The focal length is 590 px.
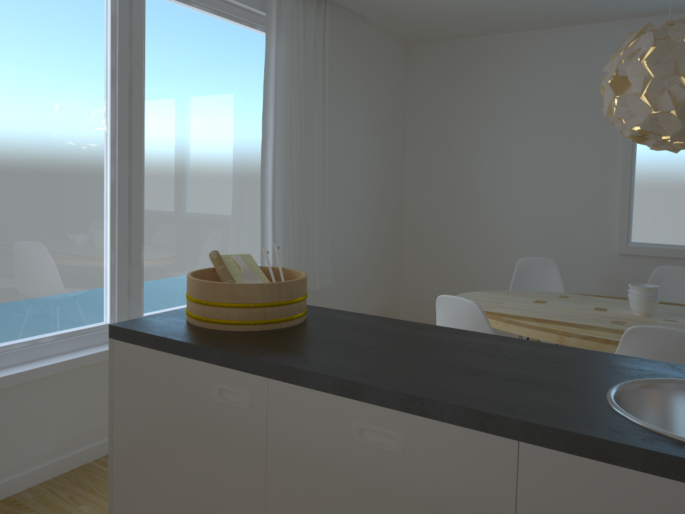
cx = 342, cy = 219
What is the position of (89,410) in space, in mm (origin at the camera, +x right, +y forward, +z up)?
(-1227, 2869, -925)

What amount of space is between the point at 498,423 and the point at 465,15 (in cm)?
400

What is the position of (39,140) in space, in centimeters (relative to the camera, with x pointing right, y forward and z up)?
(-137, 268, 36)

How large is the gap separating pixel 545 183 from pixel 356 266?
67.7 inches

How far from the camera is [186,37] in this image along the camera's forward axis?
11.1 ft

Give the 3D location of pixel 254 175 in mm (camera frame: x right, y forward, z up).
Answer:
(-586, 3942, 297)

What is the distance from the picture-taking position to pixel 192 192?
11.4ft

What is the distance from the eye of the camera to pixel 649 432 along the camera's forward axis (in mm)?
1057

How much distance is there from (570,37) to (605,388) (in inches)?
164

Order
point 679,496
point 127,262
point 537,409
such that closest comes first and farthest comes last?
point 679,496 → point 537,409 → point 127,262

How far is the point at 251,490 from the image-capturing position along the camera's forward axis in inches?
57.5

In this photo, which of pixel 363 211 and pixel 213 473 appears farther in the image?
pixel 363 211

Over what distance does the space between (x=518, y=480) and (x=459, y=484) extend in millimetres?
120

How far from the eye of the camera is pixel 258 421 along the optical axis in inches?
56.7

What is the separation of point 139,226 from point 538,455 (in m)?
2.53

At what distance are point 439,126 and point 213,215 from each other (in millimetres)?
2585

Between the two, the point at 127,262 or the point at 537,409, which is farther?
the point at 127,262

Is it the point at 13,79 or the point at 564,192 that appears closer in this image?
the point at 13,79

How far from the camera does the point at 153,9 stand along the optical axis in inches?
125

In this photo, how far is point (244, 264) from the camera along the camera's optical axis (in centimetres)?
201

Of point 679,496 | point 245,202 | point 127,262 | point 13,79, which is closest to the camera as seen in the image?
point 679,496

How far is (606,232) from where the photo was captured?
4695mm

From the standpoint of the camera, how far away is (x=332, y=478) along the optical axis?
1.33 m
